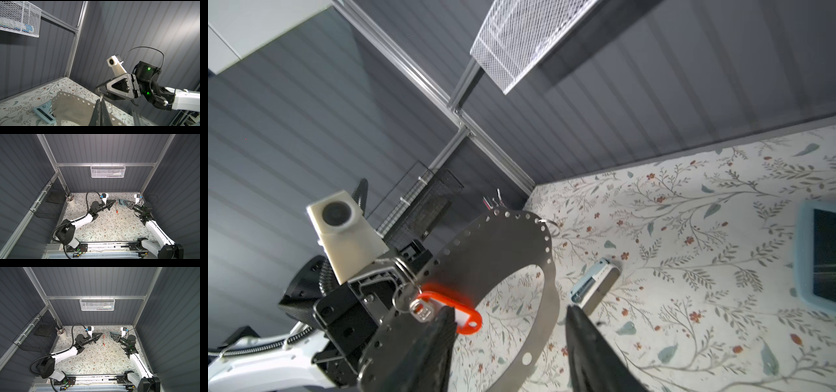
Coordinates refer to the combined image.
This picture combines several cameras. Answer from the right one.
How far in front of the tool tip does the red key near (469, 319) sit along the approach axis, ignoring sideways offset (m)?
0.034 m
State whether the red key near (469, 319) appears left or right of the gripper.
left
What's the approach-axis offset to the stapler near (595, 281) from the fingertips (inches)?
9.1 in
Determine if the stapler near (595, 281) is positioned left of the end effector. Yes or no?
no
